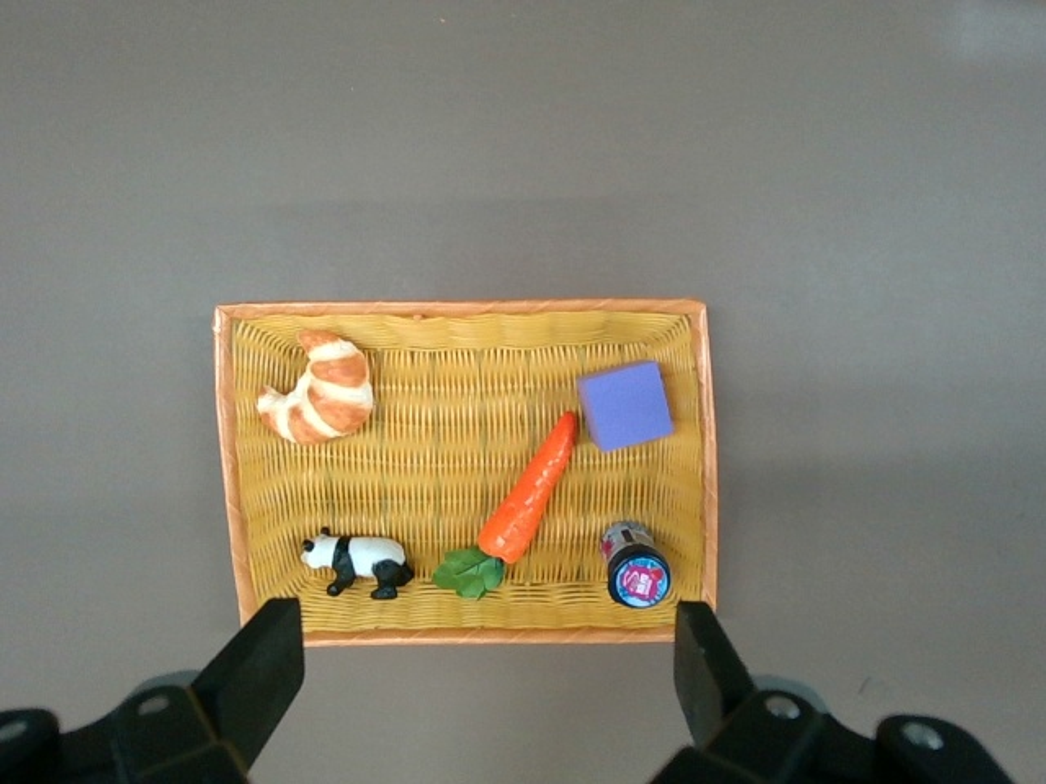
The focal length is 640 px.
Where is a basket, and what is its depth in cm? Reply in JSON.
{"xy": [474, 379], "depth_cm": 56.6}
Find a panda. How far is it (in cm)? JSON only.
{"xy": [353, 556], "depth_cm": 54.3}
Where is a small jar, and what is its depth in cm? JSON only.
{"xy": [638, 570], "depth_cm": 49.2}
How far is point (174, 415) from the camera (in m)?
0.57
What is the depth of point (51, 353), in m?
0.56
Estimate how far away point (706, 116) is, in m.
0.56
